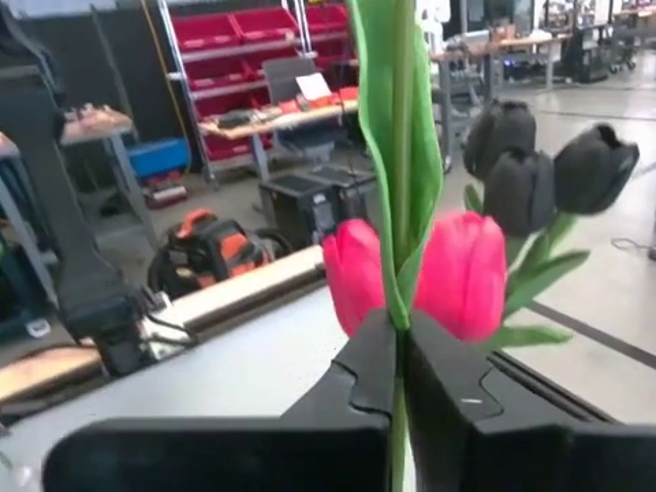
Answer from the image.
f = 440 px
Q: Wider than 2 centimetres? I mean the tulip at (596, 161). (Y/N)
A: Y
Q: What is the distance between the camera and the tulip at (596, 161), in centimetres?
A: 21.1
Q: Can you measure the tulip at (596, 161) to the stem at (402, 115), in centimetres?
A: 16.3
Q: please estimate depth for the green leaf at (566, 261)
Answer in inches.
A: 9.6
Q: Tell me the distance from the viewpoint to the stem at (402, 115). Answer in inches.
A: 3.5
